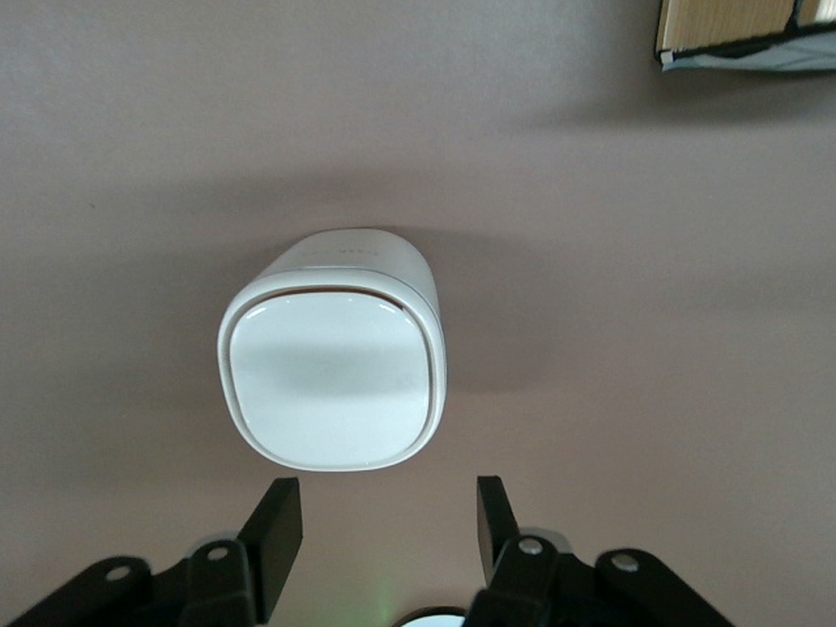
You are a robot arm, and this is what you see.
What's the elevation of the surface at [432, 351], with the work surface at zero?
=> roughly 0.131 m
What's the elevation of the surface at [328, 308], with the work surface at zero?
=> roughly 0.136 m
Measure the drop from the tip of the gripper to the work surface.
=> roughly 0.271 m
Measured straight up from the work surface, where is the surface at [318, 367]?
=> roughly 0.137 m
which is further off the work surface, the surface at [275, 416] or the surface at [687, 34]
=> the surface at [275, 416]
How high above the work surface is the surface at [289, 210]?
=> roughly 0.000 m
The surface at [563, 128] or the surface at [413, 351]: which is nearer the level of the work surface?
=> the surface at [563, 128]
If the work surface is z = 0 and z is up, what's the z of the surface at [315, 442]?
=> roughly 0.138 m
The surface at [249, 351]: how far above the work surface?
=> roughly 0.137 m
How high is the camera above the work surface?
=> roughly 0.393 m
